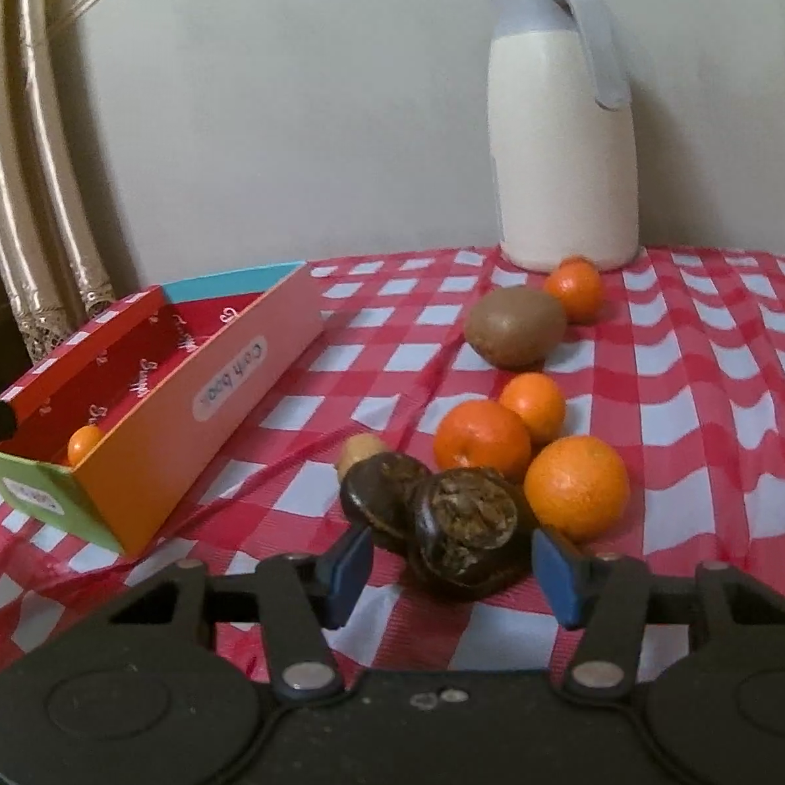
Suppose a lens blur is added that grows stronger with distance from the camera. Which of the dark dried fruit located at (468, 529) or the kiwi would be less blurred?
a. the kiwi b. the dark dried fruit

b. the dark dried fruit

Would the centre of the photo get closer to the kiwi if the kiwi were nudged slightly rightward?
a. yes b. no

b. no

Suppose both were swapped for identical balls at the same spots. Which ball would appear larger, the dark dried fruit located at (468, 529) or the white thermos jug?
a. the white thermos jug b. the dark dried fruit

b. the dark dried fruit

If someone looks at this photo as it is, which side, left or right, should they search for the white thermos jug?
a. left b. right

b. right

